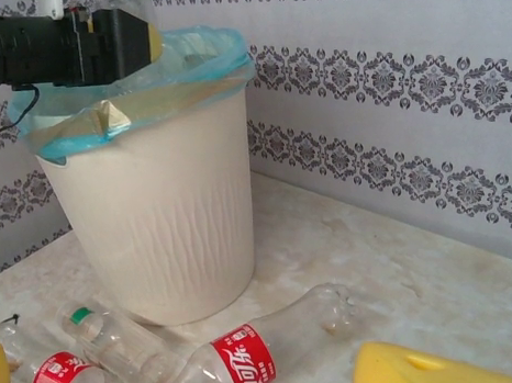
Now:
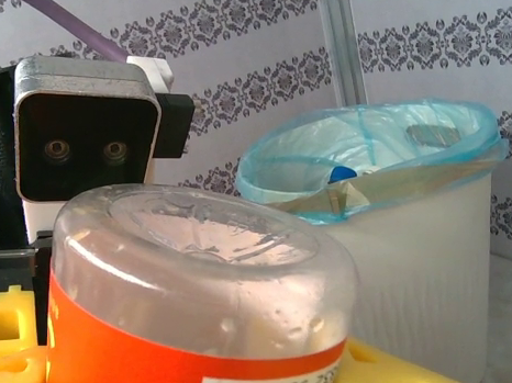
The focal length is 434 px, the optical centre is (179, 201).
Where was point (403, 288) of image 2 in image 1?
[173, 204]
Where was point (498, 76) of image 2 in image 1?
[258, 12]
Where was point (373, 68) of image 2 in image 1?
[161, 1]
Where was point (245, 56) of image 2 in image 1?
out of view
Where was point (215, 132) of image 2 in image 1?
hidden
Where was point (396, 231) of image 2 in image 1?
[159, 149]
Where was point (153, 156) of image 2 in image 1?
moved
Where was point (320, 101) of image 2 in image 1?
hidden
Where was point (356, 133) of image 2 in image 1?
hidden
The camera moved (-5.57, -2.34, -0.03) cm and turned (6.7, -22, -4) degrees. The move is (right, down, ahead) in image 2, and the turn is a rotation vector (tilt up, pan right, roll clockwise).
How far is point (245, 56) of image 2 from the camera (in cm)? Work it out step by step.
Match in image 1: out of view, so can't triangulate
Depth ~ 73.8 cm
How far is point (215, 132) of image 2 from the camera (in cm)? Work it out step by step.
Match in image 1: hidden, so can't triangulate
Depth ~ 75.2 cm
